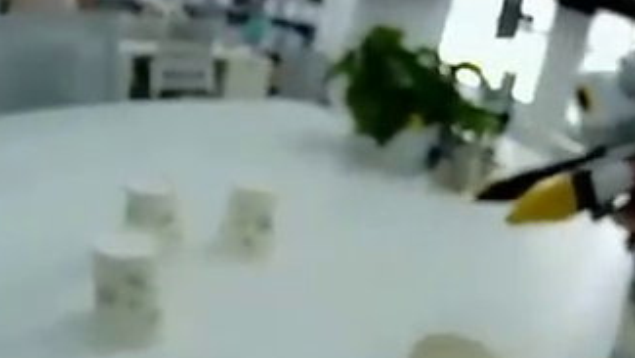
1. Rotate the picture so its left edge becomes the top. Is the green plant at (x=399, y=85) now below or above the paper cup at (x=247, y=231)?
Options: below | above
below
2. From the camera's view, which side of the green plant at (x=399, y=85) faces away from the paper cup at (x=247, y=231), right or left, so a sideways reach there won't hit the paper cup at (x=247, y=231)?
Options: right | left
right
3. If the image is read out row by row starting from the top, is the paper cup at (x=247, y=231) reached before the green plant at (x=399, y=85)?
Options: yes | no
no
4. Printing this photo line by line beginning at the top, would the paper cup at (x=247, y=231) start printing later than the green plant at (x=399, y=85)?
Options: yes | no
yes
